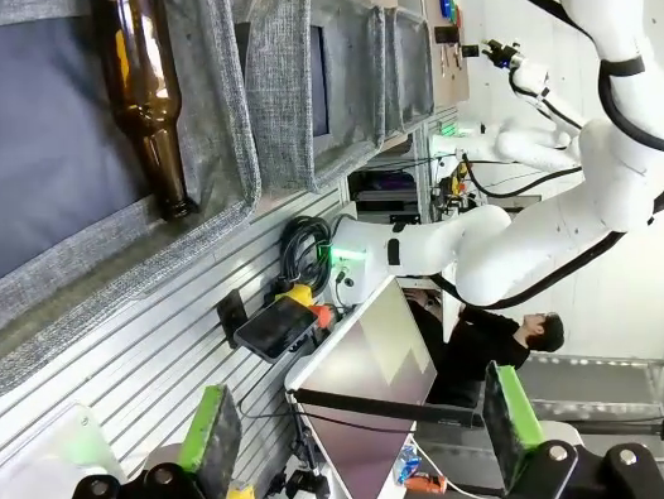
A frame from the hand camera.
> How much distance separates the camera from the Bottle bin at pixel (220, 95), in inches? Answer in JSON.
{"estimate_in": 13.8}
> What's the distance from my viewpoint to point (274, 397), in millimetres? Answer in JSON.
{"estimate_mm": 814}
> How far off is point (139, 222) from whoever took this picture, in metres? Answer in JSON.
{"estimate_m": 0.336}
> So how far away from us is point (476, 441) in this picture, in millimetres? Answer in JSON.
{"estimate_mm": 3220}
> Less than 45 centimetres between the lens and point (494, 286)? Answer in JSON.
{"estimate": false}
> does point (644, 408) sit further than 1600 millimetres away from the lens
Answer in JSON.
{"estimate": true}
